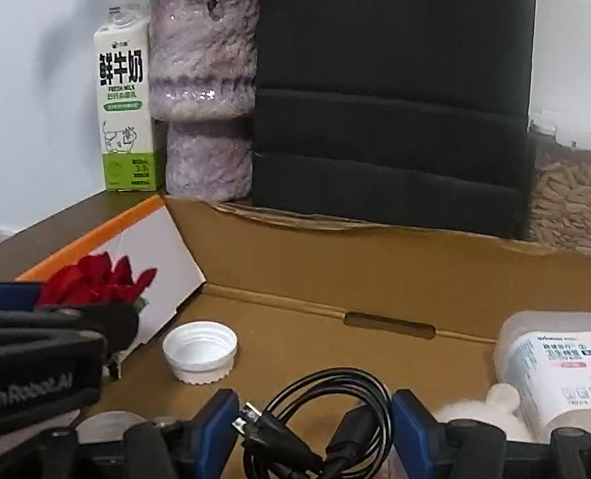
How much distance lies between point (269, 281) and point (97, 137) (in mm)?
514

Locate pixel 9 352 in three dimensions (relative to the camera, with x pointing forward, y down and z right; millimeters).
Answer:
(87, 22, -60)

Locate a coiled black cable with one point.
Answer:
[348, 441]

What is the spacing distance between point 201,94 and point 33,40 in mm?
457

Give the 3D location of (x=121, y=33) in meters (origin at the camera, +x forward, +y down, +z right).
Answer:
(0.511, -0.244, -0.203)

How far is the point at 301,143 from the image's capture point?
18.10 inches

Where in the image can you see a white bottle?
[571,376]

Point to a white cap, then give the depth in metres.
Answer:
(201, 351), 0.257 metres

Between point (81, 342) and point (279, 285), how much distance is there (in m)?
0.224

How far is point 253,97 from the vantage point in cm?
49.5

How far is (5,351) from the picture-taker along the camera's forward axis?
8.8cm

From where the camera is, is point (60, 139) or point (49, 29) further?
point (60, 139)

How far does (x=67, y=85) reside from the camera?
27.49 inches

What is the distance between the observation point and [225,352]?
0.256m

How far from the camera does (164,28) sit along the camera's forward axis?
1.499ft

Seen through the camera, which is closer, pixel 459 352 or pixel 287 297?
pixel 459 352

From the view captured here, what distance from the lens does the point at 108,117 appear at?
55.2 cm

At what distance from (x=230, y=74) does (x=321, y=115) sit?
107 mm

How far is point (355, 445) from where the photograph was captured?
0.426ft

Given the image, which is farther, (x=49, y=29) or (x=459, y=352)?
(x=49, y=29)

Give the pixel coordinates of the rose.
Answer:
[98, 281]
